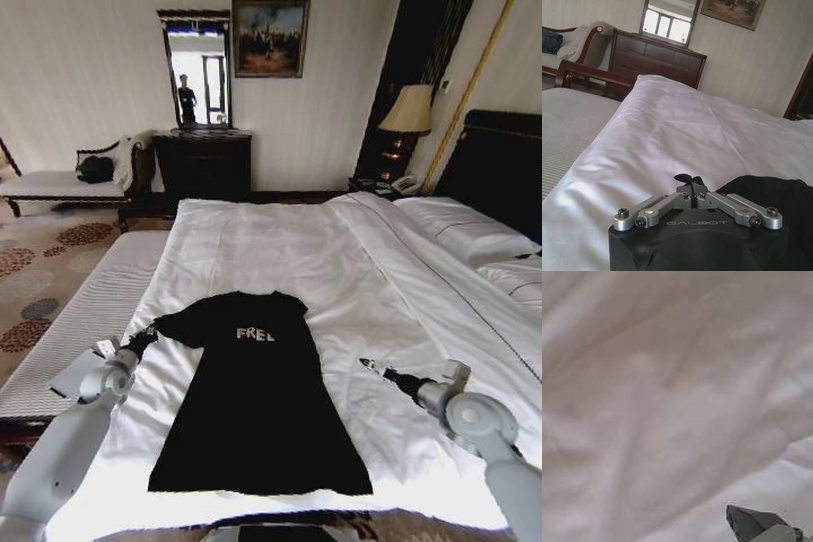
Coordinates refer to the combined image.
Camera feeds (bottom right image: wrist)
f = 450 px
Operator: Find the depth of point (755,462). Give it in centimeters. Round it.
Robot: Estimated at 28 cm.
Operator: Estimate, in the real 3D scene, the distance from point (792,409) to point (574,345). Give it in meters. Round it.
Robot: Straight line: 0.22 m.
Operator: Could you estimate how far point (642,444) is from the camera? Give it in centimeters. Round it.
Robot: About 31 cm.
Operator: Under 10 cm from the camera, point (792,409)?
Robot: No.
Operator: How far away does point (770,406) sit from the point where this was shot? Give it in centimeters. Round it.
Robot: About 30 cm from the camera.
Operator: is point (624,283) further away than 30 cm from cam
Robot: Yes.
